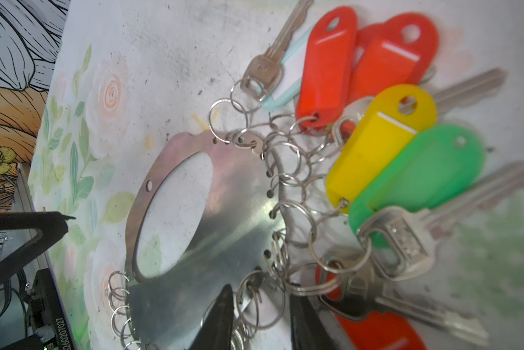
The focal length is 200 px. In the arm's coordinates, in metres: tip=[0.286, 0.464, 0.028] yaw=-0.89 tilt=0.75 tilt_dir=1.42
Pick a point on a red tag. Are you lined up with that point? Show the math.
Red tag: pixel (322, 102)
Where the gripper would land, going straight down: (270, 285)
Error right in the picture ≈ 0.030 m
Error up in the picture ≈ 0.079 m
Picture right, in the arm's axes = (cos(yaw), sin(yaw)) = (cos(-0.89), sin(-0.89)) = (0.629, -0.777)
Picture up, in the arm's axes = (-sin(yaw), cos(yaw)) = (0.777, 0.629)
Move = error right × picture right + error up × picture up = 0.030 × (0.629, -0.777) + 0.079 × (0.777, 0.629) = (0.080, 0.026) m
Goal = tip + move = (0.286, 0.464) + (0.080, 0.026) = (0.366, 0.490) m
Length of the move = √(0.080² + 0.026²) = 0.084 m
Lined up (within 0.02 m)? 0.084 ≥ 0.02, so no
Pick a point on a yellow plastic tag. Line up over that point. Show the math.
Yellow plastic tag: pixel (386, 129)
Where the gripper would land, going straight down: (270, 285)
Error right in the picture ≈ 0.053 m
Error up in the picture ≈ 0.065 m
Picture right, in the arm's axes = (cos(yaw), sin(yaw)) = (cos(-0.89), sin(-0.89)) = (0.629, -0.777)
Picture up, in the arm's axes = (-sin(yaw), cos(yaw)) = (0.777, 0.629)
Move = error right × picture right + error up × picture up = 0.053 × (0.629, -0.777) + 0.065 × (0.777, 0.629) = (0.084, 0.000) m
Goal = tip + move = (0.286, 0.464) + (0.084, 0.000) = (0.370, 0.464) m
Length of the move = √(0.084² + 0.000²) = 0.084 m
Lined up before the move (within 0.02 m)? 0.084 ≥ 0.02, so no
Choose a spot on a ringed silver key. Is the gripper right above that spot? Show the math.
Ringed silver key: pixel (414, 232)
Where the gripper would land, going straight down: (270, 285)
Error right in the picture ≈ 0.061 m
Error up in the picture ≈ 0.031 m
Picture right, in the arm's axes = (cos(yaw), sin(yaw)) = (cos(-0.89), sin(-0.89)) = (0.629, -0.777)
Picture up, in the arm's axes = (-sin(yaw), cos(yaw)) = (0.777, 0.629)
Move = error right × picture right + error up × picture up = 0.061 × (0.629, -0.777) + 0.031 × (0.777, 0.629) = (0.062, -0.028) m
Goal = tip + move = (0.286, 0.464) + (0.062, -0.028) = (0.348, 0.436) m
Length of the move = √(0.062² + (-0.028)²) = 0.068 m
Lined up (within 0.02 m)? 0.068 ≥ 0.02, so no
